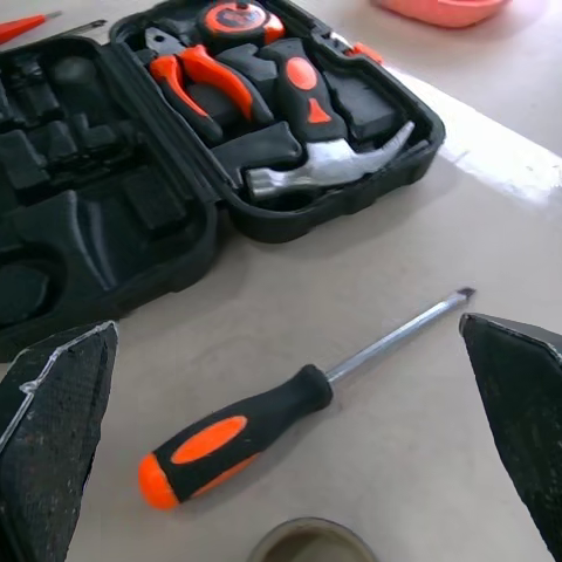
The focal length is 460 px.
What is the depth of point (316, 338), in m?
0.215
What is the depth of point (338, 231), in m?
0.254
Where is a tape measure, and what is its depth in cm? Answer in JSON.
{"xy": [231, 22], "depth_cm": 32.7}
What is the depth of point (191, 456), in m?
0.173
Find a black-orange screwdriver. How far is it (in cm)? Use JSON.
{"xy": [216, 447], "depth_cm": 17.5}
